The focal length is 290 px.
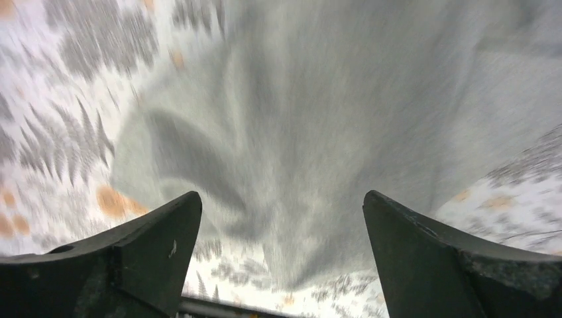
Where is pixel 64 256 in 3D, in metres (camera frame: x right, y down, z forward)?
(-0.051, 0.022, 0.066)

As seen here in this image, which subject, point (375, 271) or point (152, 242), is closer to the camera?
point (152, 242)

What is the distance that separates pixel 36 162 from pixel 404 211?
0.424 metres

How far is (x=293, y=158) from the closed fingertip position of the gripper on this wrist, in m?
0.109

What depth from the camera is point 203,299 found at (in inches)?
13.49

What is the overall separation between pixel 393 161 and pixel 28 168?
42.9 centimetres

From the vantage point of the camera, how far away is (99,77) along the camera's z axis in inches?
11.29

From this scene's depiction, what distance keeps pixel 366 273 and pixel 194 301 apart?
0.213 m

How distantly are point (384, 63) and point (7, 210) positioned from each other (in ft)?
1.674

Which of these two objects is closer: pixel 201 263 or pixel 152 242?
pixel 152 242

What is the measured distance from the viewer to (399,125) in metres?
0.224

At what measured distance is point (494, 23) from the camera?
18.9 cm

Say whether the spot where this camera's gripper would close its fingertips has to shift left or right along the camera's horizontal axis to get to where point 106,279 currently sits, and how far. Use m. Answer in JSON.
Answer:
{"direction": "left", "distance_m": 0.044}

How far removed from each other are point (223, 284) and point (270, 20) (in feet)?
0.906

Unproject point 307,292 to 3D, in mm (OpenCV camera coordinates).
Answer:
(24, 135, 296)

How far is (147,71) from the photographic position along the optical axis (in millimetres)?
270

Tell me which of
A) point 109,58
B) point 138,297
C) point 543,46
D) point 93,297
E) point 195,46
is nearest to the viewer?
point 93,297

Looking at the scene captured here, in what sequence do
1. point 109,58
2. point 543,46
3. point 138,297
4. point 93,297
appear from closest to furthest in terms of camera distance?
1. point 93,297
2. point 138,297
3. point 543,46
4. point 109,58

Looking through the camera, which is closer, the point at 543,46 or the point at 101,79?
the point at 543,46

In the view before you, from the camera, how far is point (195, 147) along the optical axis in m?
0.280

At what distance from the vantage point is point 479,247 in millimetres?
75

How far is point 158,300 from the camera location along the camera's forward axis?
0.100 metres

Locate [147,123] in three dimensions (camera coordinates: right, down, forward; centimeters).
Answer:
(-13.7, -3.9, 28.7)

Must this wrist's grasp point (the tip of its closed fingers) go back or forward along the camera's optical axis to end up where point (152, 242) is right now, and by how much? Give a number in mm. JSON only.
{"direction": "back", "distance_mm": 53}

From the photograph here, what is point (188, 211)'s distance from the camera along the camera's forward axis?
130 mm

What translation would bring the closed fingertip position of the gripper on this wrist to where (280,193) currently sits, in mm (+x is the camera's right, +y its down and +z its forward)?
(-2, 11, 121)

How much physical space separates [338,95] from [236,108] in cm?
9.1
